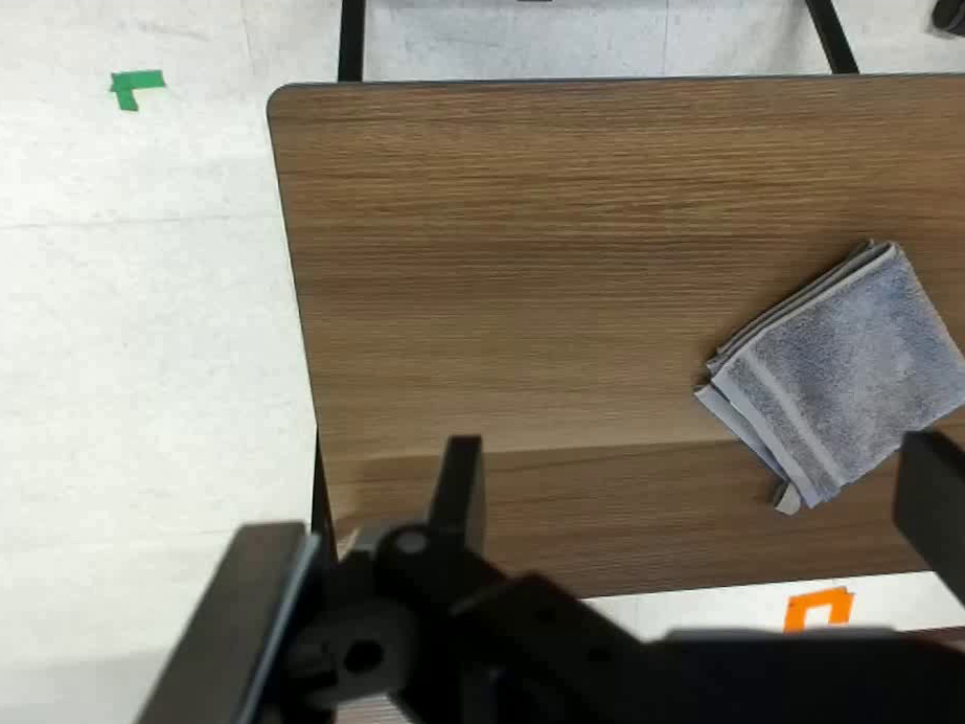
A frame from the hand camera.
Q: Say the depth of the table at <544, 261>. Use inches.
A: About 22.4 in.
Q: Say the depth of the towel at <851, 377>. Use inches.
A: About 25.0 in.
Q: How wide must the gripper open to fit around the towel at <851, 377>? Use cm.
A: About 18.6 cm.
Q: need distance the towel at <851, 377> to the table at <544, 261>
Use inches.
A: About 10.8 in.
